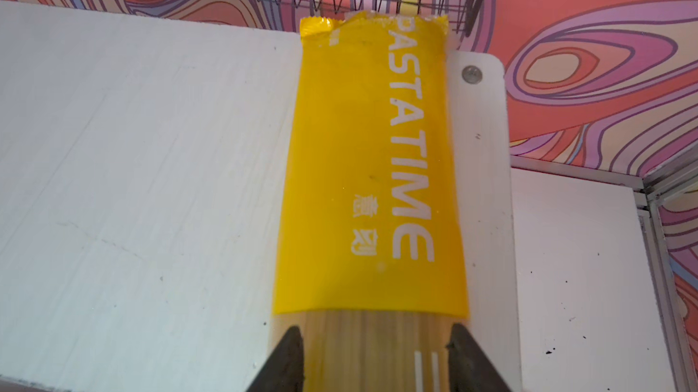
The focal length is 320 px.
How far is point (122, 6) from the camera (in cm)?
49.8
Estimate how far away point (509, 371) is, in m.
0.13
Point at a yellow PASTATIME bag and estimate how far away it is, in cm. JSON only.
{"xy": [370, 240], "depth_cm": 12.2}
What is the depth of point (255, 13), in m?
0.46
